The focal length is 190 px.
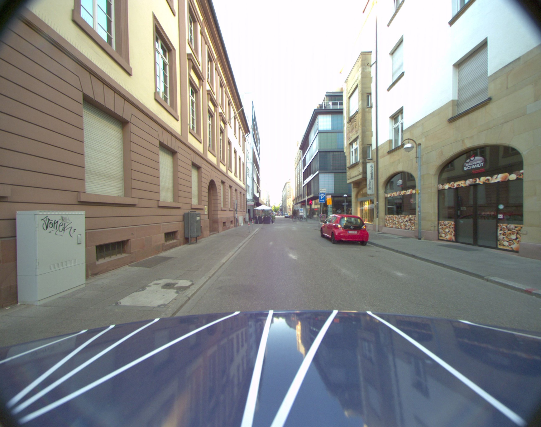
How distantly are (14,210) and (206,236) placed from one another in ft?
27.7

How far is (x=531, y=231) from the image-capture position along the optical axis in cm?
531

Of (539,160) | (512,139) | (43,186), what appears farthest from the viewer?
(512,139)

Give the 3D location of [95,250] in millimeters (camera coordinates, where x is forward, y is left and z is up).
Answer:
(4343, 4015, -804)

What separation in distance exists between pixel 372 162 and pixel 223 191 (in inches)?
463

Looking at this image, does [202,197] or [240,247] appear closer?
[240,247]

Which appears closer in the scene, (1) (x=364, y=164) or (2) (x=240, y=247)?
(2) (x=240, y=247)

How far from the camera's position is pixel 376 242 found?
9796mm

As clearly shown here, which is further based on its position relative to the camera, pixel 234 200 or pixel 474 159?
pixel 234 200

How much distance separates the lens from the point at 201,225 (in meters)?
10.6

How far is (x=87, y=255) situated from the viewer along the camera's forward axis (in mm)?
4132

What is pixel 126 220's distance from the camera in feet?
17.3

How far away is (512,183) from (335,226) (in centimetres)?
564

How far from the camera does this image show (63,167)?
3.73m

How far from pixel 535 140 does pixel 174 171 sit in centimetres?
1165

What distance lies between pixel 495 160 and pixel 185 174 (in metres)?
13.6

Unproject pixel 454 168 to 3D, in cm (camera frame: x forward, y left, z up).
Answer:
(986, -948, 241)

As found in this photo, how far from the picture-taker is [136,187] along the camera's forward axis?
5.69 meters

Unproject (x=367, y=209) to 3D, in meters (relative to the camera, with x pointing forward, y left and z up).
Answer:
(15.77, -7.98, 0.56)

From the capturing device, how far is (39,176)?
337 cm

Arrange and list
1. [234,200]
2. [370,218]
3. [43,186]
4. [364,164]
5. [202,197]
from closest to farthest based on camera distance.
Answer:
[43,186]
[202,197]
[364,164]
[370,218]
[234,200]

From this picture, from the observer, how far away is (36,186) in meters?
3.30

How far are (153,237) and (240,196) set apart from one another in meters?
18.1
